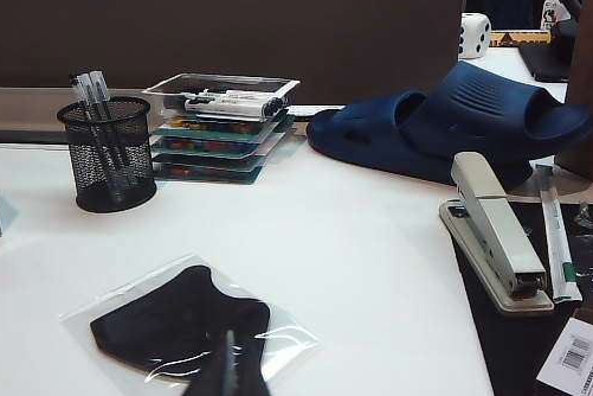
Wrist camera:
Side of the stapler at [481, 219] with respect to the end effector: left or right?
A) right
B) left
A) right
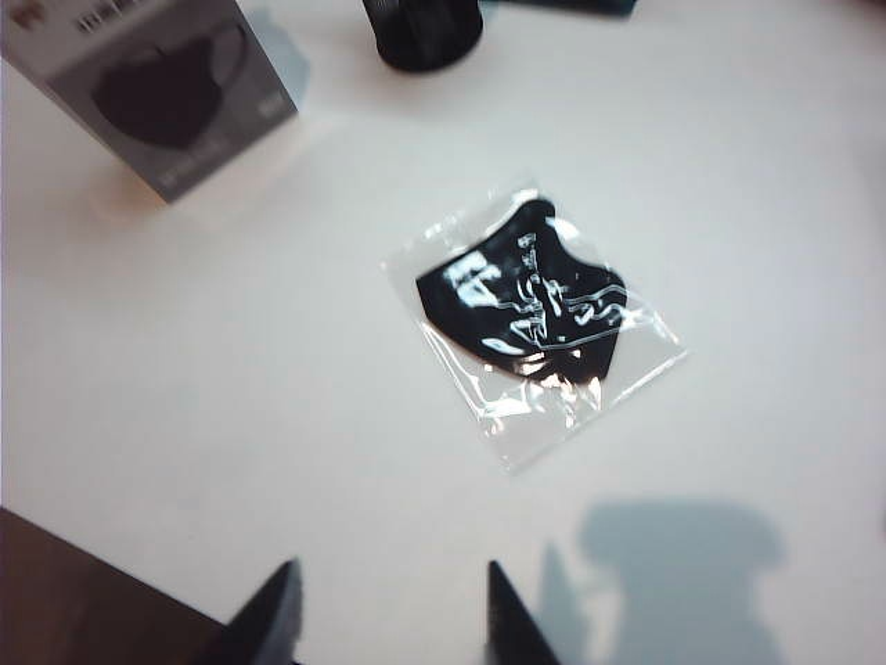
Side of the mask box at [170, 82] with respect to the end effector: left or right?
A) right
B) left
B) left
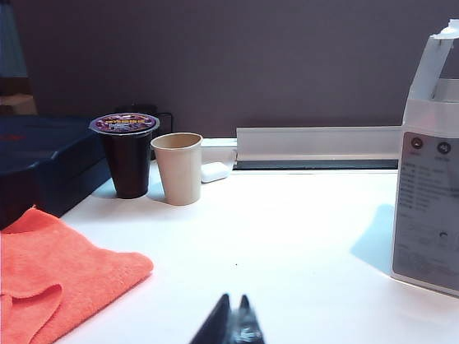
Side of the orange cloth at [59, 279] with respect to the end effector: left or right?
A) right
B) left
B) left
